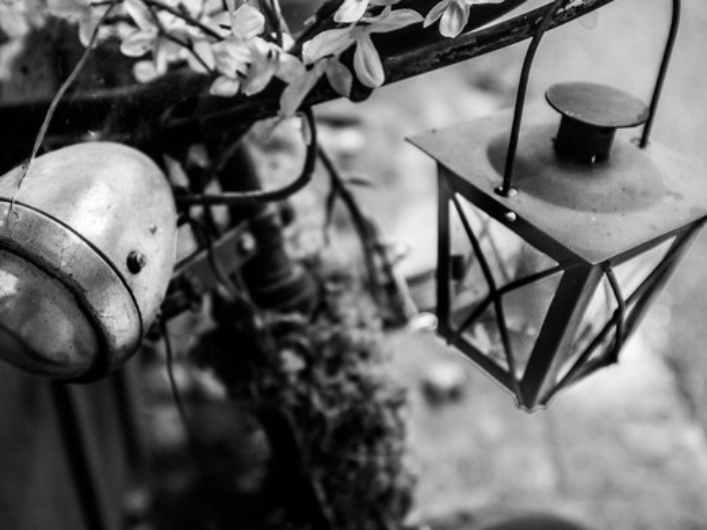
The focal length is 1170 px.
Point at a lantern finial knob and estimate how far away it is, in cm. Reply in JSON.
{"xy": [592, 118], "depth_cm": 42.7}
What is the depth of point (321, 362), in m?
0.584
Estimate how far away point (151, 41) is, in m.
0.455
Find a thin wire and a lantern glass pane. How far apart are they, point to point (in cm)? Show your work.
Thin wire: pixel (68, 86), depth ≈ 47.9 cm
Lantern glass pane: pixel (505, 278), depth ≈ 47.2 cm
Offset in the image plane ≈ 19.5 cm
Depth offset = 47.9 - 47.2 = 0.7 cm
Distance = √(offset in the image plane² + depth offset²) = √(19.5² + 0.7²) = 19.5 cm
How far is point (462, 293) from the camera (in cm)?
49.4
